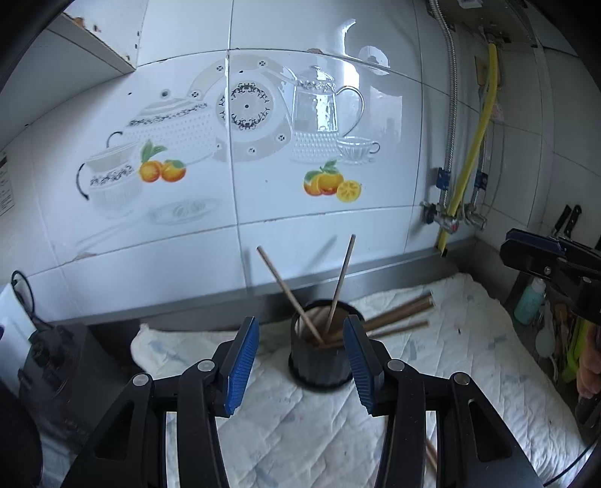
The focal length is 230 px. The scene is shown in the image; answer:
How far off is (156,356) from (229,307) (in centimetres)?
16.5

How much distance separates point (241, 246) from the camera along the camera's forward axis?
0.337m

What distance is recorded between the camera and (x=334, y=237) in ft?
1.272

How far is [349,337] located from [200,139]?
0.910 ft

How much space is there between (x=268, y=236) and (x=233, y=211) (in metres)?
0.066

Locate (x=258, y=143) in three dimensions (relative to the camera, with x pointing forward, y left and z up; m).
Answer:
(0.271, 0.056, 0.154)

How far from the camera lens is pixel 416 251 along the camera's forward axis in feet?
1.562

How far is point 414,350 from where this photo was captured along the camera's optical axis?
37.9 cm

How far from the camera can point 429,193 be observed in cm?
41.4

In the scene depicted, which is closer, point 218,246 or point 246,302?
point 218,246

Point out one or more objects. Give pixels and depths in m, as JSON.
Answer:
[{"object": "dark ribbed holder", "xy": [318, 360], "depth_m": 0.285}, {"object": "white quilted cloth", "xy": [293, 432], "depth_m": 0.261}, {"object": "tiled wall", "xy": [319, 113], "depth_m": 0.275}]

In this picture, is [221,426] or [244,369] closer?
[244,369]

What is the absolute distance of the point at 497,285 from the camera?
0.485 m

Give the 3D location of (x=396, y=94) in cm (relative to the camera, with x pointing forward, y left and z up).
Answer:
(28.9, -16.1, 27.9)

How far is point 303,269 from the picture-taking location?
39.8 centimetres

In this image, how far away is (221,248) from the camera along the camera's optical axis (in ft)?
1.071

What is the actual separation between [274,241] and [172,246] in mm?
155

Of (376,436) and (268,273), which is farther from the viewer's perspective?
(268,273)
